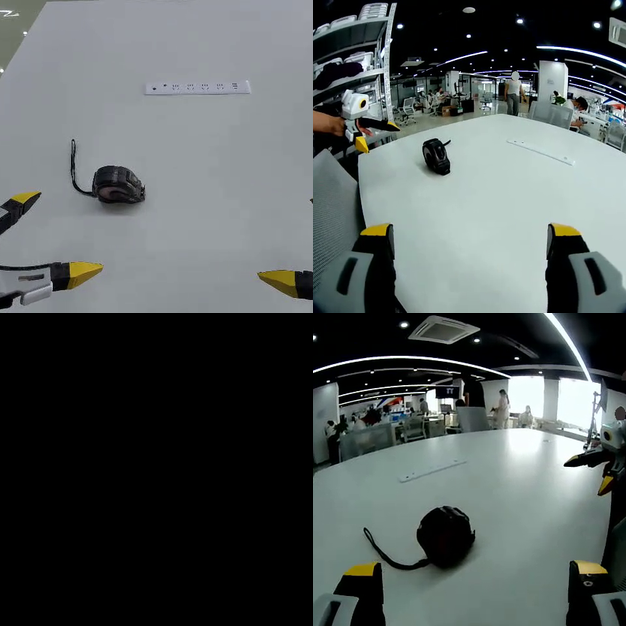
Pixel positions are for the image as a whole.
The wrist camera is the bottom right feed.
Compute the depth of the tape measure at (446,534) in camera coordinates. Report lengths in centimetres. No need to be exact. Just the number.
21
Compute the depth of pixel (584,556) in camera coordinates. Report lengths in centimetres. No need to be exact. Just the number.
21
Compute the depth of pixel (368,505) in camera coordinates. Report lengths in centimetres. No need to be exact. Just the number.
37
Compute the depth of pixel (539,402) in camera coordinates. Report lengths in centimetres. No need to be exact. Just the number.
502
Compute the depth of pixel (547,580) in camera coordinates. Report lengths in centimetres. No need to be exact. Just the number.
18
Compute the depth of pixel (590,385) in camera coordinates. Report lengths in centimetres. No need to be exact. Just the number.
340
